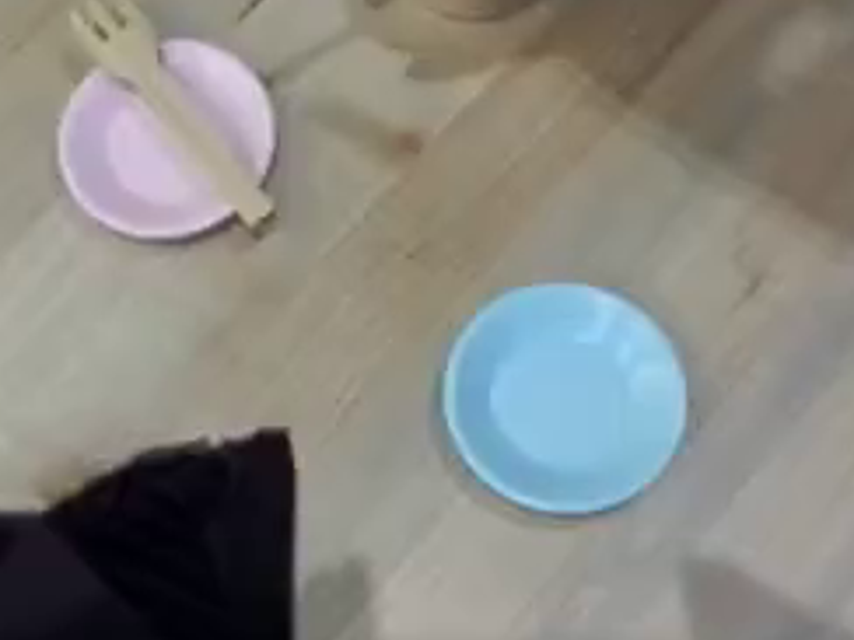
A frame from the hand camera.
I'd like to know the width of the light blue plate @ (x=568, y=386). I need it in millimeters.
Roughly 79mm.
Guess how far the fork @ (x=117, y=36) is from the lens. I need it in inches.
18.4in.
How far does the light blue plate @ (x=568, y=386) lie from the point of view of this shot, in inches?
The camera is 16.9in from the light blue plate @ (x=568, y=386).
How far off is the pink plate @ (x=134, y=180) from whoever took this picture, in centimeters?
Approximately 46.7cm.
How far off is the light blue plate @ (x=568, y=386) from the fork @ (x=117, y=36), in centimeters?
That's roughly 20.6cm.
